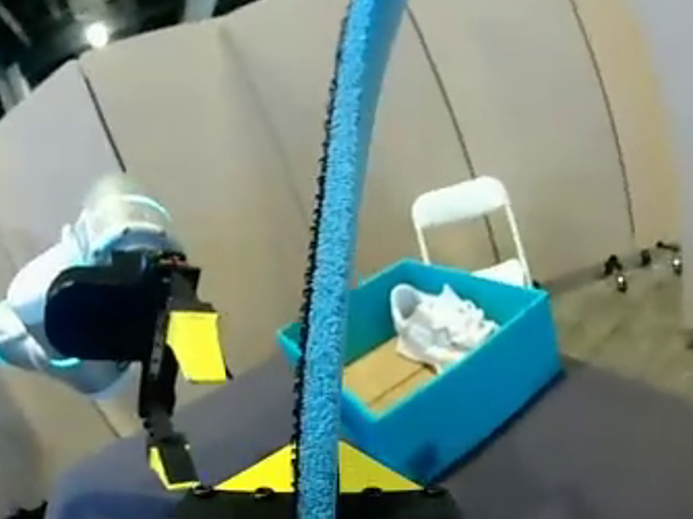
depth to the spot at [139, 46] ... 1.47 m.
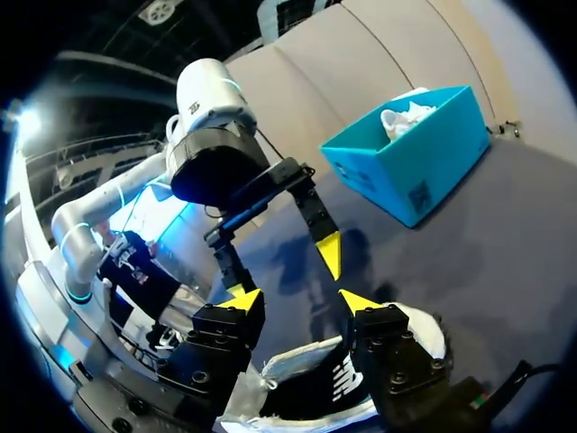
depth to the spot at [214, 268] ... 2.15 m.
